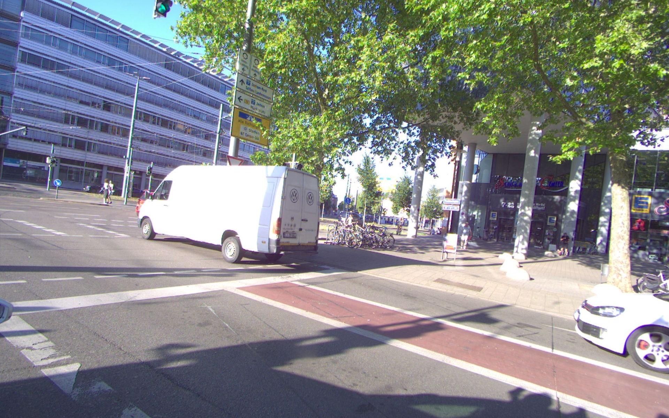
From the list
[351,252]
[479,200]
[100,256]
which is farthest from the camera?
[479,200]

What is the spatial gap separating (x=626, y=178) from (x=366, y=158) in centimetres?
2856

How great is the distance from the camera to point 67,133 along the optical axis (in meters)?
50.1

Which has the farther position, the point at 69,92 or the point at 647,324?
the point at 69,92

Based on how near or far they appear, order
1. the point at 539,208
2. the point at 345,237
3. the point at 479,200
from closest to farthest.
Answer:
1. the point at 345,237
2. the point at 539,208
3. the point at 479,200

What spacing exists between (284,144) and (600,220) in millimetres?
31267

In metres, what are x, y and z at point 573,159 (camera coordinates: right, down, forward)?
(7.51, -1.80, 10.85)

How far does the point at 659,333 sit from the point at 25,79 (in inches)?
2564

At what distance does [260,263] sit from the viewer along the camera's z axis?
9940mm

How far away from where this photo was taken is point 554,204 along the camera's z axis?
30604 mm

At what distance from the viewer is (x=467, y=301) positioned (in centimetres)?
799

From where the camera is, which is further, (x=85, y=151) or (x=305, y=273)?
(x=85, y=151)

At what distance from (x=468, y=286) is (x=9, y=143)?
60418mm

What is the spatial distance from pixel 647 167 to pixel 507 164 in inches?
557

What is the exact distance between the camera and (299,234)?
890cm

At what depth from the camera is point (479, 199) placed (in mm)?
38787

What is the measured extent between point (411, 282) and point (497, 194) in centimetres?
2925

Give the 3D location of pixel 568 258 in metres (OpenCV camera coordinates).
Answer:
(17.21, 2.84, 25.49)

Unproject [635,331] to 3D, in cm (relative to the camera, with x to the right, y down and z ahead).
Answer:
(431, 157, 495)

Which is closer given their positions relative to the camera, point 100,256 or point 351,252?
point 100,256

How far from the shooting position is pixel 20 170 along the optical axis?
48.3 meters

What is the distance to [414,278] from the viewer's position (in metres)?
9.95

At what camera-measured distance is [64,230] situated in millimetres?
10937
